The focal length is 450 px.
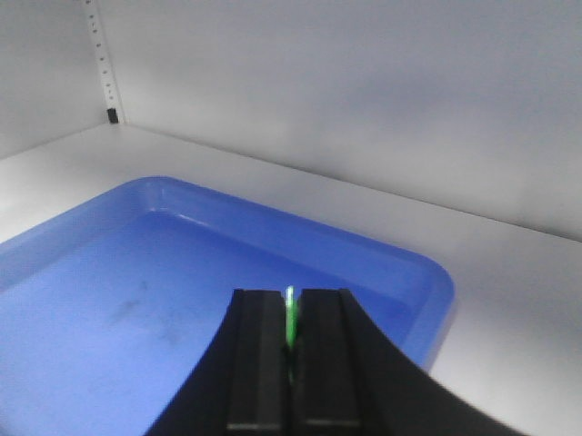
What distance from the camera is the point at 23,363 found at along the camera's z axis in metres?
0.291

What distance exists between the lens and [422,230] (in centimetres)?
42.2

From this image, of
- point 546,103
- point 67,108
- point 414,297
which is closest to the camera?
point 414,297

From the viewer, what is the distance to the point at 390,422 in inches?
2.58

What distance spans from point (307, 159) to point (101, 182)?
244 mm

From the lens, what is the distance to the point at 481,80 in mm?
391

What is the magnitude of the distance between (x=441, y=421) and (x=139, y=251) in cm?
36.3

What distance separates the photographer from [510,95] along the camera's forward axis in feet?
1.257

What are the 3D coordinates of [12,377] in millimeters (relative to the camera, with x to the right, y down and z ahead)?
(-173, 108, 282)

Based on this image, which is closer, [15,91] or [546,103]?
[546,103]

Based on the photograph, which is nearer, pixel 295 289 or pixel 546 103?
pixel 295 289

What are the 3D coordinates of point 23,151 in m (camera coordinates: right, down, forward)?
(-0.360, -0.072, 0.611)

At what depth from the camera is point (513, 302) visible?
33.4 cm

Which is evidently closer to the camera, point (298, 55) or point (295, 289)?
point (295, 289)

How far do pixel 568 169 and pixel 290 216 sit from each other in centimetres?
23.8

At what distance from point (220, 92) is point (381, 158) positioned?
22.6cm

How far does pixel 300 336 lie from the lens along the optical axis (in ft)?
0.332

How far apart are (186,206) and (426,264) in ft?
0.764

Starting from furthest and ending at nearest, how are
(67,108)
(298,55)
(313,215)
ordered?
(67,108) → (298,55) → (313,215)

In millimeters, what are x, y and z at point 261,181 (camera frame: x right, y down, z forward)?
(-33, -27, 522)

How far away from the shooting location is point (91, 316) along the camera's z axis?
1.071 ft

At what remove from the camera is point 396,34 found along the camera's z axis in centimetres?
41.6

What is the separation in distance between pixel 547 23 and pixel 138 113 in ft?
1.776
